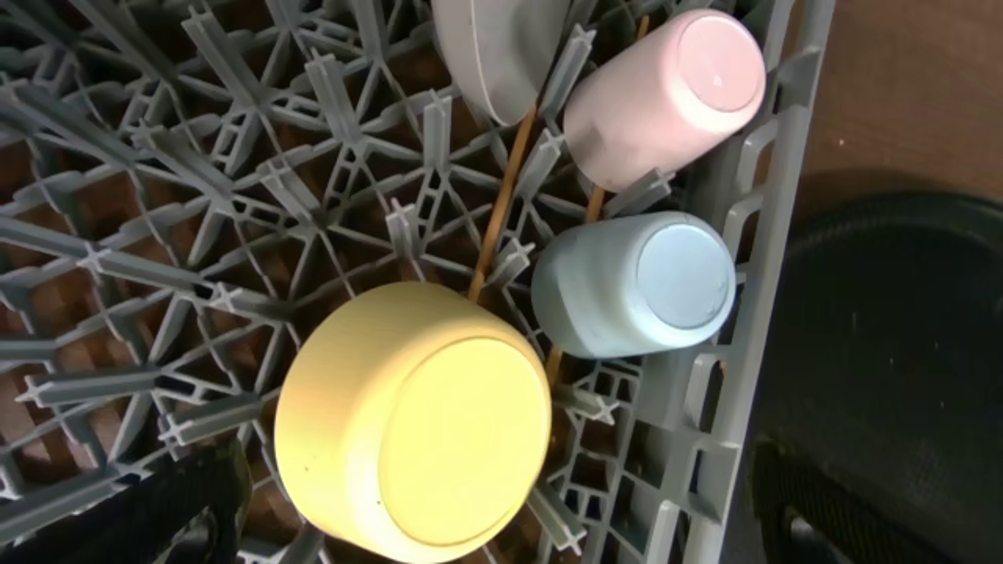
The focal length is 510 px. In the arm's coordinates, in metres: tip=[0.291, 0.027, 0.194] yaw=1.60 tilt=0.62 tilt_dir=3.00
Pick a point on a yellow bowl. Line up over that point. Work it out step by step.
Yellow bowl: pixel (412, 420)
Going straight down, the gripper lands at: (467, 412)
Offset right in the picture ≈ -0.020 m
Offset up in the picture ≈ -0.002 m
Picture right, in the arm's axes = (cos(yaw), sin(yaw)) = (cos(1.60), sin(1.60)) = (-0.029, 1.000)
Picture up, in the arm's axes = (-sin(yaw), cos(yaw)) = (-1.000, -0.029)
Move = offset right × picture right + offset up × picture up = -0.020 × (-0.029, 1.000) + (-0.002) × (-1.000, -0.029) = (0.003, -0.020) m
Target = tip + move = (0.291, 0.027) + (0.003, -0.020) = (0.294, 0.007) m
Length of the move = √(0.003² + (-0.020)²) = 0.02022 m
Lined up before the move (within 0.02 m)? 0.02022 ≥ 0.02, so no
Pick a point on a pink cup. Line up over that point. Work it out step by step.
Pink cup: pixel (663, 102)
Going straight down, the gripper lands at: (467, 412)
Offset right in the picture ≈ 0.083 m
Offset up in the picture ≈ 0.133 m
Picture right, in the arm's axes = (cos(yaw), sin(yaw)) = (cos(1.60), sin(1.60)) = (-0.029, 1.000)
Picture up, in the arm's axes = (-sin(yaw), cos(yaw)) = (-1.000, -0.029)
Move = offset right × picture right + offset up × picture up = 0.083 × (-0.029, 1.000) + 0.133 × (-1.000, -0.029) = (-0.135, 0.079) m
Target = tip + move = (0.291, 0.027) + (-0.135, 0.079) = (0.156, 0.106) m
Length of the move = √((-0.135)² + 0.079²) = 0.156 m
Lined up before the move (within 0.02 m)? 0.156 ≥ 0.02, so no
